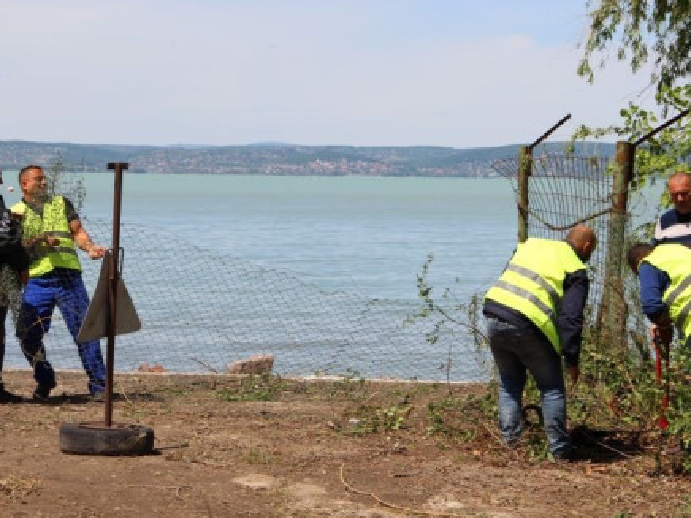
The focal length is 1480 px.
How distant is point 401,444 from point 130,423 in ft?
6.04

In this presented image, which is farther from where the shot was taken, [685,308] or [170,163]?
[170,163]

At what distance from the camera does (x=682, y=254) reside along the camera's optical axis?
30.6 ft

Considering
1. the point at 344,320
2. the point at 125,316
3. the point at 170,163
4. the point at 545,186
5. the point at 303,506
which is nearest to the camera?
the point at 303,506

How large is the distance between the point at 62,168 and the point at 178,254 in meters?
27.0

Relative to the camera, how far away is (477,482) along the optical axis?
868cm

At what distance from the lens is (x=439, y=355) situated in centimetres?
1818

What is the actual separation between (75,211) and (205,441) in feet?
8.20

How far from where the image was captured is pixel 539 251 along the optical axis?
30.3ft

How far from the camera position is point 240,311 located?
983 inches

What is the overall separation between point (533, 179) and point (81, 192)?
355 cm

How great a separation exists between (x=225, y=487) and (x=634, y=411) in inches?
123

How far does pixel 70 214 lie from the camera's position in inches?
446

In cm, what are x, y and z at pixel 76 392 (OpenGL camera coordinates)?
(-225, -111, -1233)

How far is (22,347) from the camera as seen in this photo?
37.0ft

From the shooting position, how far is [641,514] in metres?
8.05

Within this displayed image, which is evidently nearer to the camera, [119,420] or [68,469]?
[68,469]

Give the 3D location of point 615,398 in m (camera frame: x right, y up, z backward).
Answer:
(1.88, -0.97, -10.36)

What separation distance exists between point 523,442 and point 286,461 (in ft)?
5.16

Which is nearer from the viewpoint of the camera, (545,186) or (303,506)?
(303,506)

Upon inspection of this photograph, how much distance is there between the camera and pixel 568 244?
9298 millimetres

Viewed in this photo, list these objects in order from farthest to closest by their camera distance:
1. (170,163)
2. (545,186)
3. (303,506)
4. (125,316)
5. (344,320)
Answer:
1. (170,163)
2. (344,320)
3. (545,186)
4. (125,316)
5. (303,506)

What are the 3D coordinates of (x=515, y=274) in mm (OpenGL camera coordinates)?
(1057, -98, -9227)
